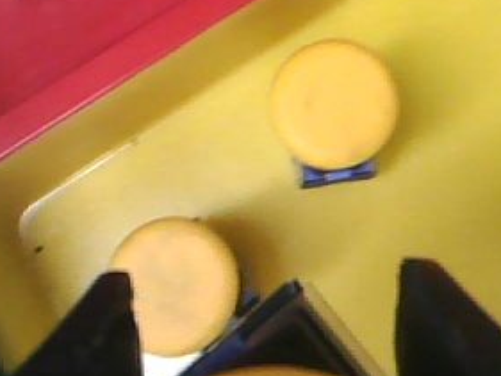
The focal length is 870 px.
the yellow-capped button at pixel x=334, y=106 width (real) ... 1.5 inches.
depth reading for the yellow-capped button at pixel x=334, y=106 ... 9.9 inches.
